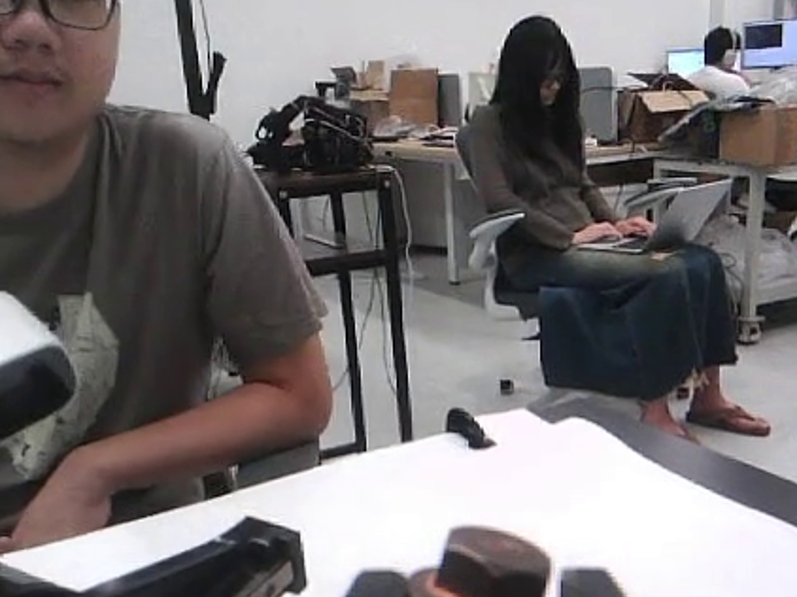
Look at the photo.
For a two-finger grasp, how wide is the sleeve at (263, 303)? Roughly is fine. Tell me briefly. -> 8cm or so.
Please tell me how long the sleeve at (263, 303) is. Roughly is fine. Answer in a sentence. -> I'd say 15cm.
